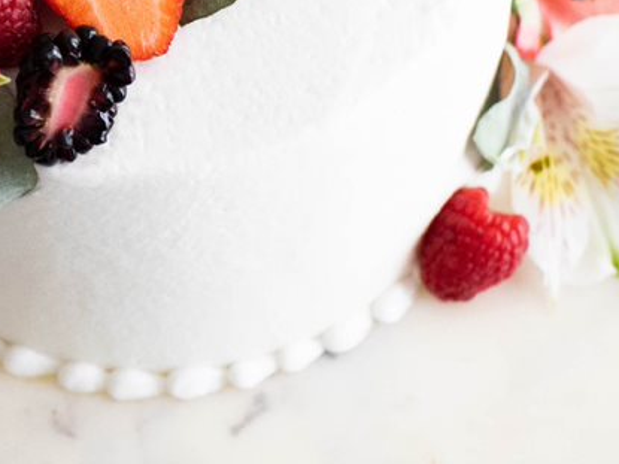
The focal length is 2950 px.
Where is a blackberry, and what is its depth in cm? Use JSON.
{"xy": [69, 94], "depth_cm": 54.4}
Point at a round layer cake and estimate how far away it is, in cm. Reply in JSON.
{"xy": [312, 44], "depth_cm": 57.2}
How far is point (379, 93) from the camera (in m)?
0.57
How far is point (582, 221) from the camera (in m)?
0.63
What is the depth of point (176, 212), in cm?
56.7
